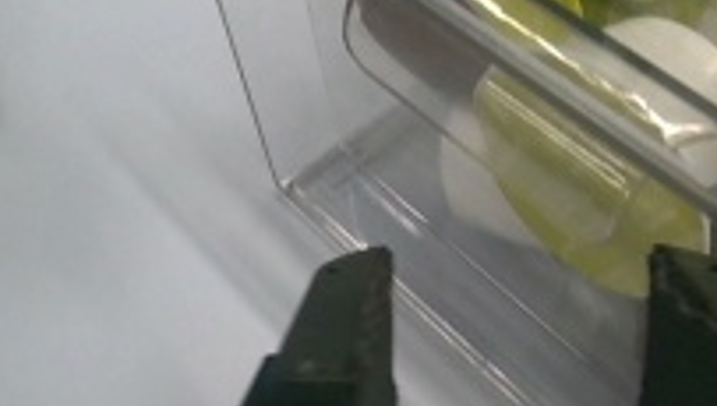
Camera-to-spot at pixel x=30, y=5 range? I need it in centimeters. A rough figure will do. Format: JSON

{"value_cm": 30}

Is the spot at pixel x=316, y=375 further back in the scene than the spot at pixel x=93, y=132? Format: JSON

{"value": false}

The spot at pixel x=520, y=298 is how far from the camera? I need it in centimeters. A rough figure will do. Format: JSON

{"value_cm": 20}

